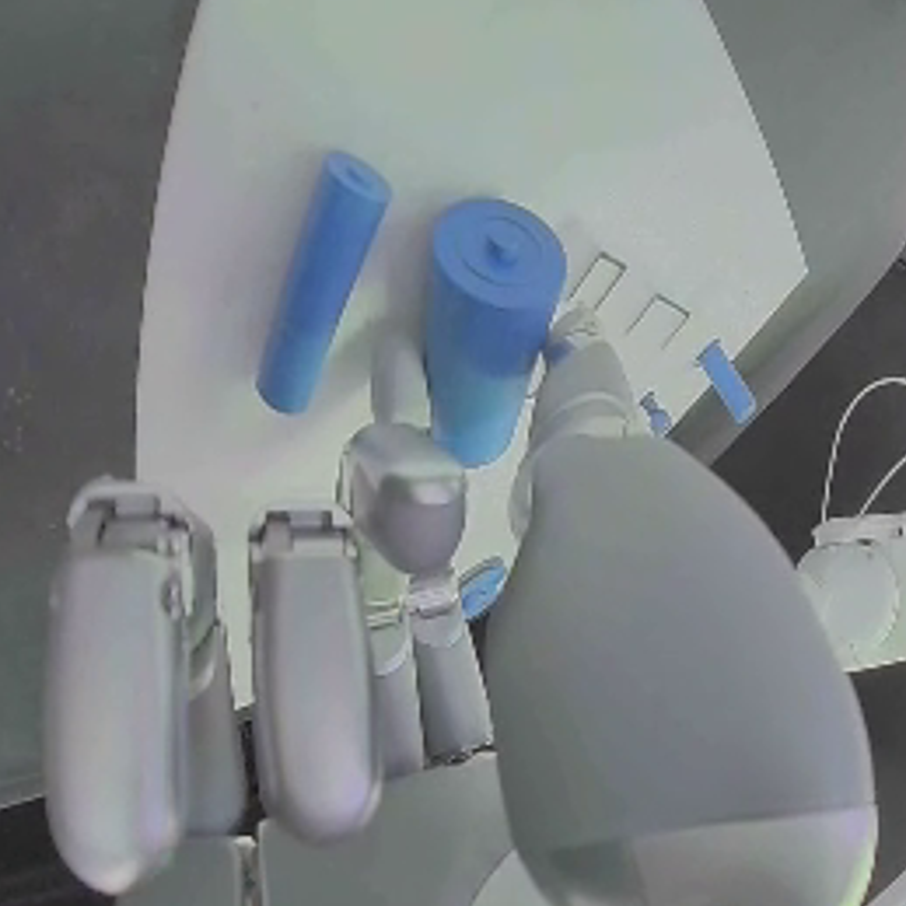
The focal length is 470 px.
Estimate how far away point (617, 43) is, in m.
0.099
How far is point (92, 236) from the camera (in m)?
0.067
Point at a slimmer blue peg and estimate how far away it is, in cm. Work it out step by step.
Position in the image: (320, 278)
Endpoints: (269, 404), (363, 166)
Span in the image = √((363 - 269)² + (404 - 166)²) = 256 px
Real span ≈ 5.0 cm
Depth = focal length · real span / span in the image = 470 · 5.0 / 256 = 9.2 cm
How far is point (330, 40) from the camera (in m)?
0.068
